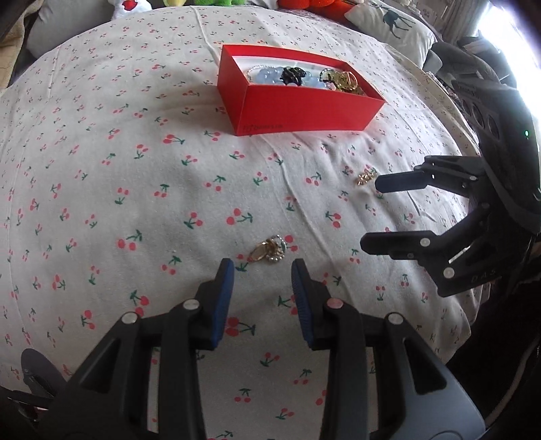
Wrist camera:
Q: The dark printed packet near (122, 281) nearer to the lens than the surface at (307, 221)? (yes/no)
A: not in the image
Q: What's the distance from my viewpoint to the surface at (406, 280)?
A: 14.6cm
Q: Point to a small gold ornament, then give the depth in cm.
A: (366, 177), 19.8cm
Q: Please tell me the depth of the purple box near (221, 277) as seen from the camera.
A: not in the image
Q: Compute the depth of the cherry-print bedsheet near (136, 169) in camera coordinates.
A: 13.8cm
